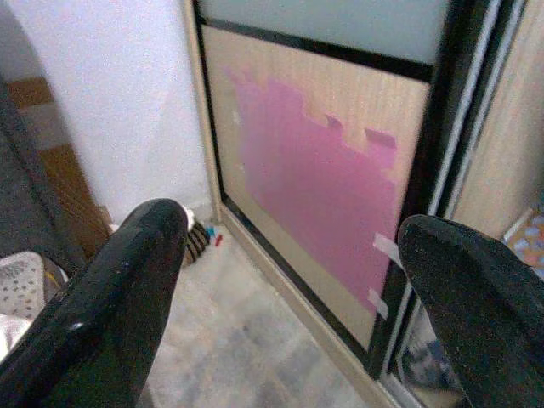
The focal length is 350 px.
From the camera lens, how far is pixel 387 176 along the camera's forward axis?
0.53 metres

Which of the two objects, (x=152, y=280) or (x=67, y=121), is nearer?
(x=152, y=280)

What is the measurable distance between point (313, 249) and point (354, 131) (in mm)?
342

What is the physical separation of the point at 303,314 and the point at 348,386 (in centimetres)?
20.3

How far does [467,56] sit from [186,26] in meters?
0.85

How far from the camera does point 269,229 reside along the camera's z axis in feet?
3.32

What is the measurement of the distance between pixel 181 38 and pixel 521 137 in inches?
36.05

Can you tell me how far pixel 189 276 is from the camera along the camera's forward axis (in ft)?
3.66

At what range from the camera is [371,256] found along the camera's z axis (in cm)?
62.6

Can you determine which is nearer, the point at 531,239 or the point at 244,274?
the point at 531,239

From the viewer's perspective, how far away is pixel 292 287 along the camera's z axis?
95.5cm

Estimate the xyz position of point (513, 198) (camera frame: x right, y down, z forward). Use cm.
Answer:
(45.5, -1.1, 65.7)

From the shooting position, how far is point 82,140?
1009 millimetres

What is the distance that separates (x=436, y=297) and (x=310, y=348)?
889mm

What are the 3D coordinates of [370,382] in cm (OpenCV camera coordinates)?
(21.0, 39.0, 75.9)

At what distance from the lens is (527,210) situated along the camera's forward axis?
731mm

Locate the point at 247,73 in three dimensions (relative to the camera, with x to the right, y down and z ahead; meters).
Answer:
(-0.062, -0.307, 0.814)

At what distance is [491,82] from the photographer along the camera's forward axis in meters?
0.39

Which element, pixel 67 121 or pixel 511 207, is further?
pixel 67 121

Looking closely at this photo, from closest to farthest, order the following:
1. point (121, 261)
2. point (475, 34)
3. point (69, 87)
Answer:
point (121, 261) < point (475, 34) < point (69, 87)

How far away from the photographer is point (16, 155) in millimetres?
589

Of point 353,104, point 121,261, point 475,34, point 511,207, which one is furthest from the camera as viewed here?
point 511,207

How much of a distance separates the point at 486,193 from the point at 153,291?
629 mm
